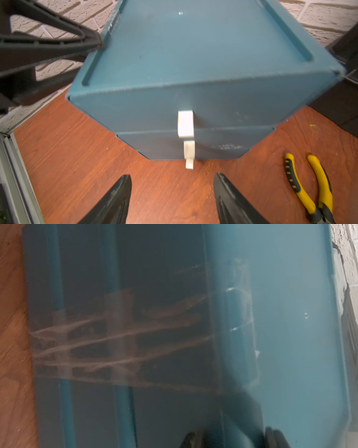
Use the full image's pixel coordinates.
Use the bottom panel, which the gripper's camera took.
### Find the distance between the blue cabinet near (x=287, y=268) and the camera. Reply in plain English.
The blue cabinet near (x=287, y=268) has a depth from the camera of 14.0 cm.

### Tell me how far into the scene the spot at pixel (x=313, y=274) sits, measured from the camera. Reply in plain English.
The camera is separated from the spot at pixel (x=313, y=274) by 17.5 cm.

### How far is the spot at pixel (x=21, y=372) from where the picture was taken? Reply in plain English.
Measured from the camera, the spot at pixel (x=21, y=372) is 25.8 cm away.

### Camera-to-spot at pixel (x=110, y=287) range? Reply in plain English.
The scene depth at the spot at pixel (x=110, y=287) is 13.4 cm.

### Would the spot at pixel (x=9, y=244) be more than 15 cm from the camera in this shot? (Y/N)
Y

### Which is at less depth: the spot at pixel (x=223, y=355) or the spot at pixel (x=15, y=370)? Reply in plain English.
Of the spot at pixel (x=223, y=355) and the spot at pixel (x=15, y=370), the lower depth value goes to the spot at pixel (x=223, y=355).

